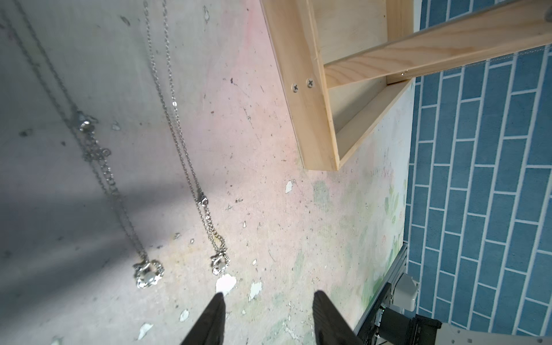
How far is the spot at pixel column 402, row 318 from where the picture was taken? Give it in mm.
roughly 424 mm
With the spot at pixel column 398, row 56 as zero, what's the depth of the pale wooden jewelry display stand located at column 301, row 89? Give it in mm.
roughly 46 mm
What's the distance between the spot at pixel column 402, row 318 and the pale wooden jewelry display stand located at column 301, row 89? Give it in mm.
roughly 511 mm
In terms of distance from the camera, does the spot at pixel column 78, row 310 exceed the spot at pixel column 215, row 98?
no
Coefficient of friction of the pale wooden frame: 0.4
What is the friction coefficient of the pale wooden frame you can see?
The pale wooden frame's coefficient of friction is 0.4.
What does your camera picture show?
Thin silver-coloured chains with small shiny pendants lie on a pale, paint-stained surface near a light wooden frame, with blue tiles at the right.
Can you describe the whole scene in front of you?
A pale, speckled work surface has fine silver-coloured chains with small pendants lying on its left side. A light wooden frame-like structure with visible screws stands near the top, and dark gripper tips poke in at the bottom. To the right, past the edge of the surface, is an area of blue rectangular tiles with light grout lines.
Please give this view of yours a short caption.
Delicate chains with pendants beside a pale wooden frame on a stained worktop.
